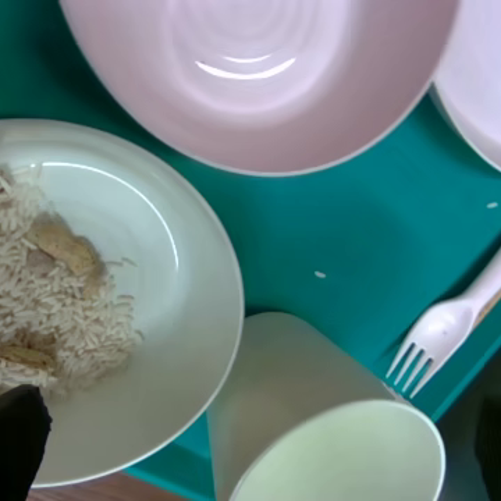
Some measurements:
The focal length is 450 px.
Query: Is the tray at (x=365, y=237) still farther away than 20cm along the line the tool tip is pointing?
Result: Nope
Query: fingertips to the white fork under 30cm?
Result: Yep
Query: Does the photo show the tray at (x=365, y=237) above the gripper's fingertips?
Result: Yep.
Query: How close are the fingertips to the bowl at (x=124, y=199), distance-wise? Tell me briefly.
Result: Around 10.5cm, I'd say.
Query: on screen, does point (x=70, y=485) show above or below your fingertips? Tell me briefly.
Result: Point (x=70, y=485) appears below the fingertips in the photo.
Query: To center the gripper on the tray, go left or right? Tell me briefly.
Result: That's right.
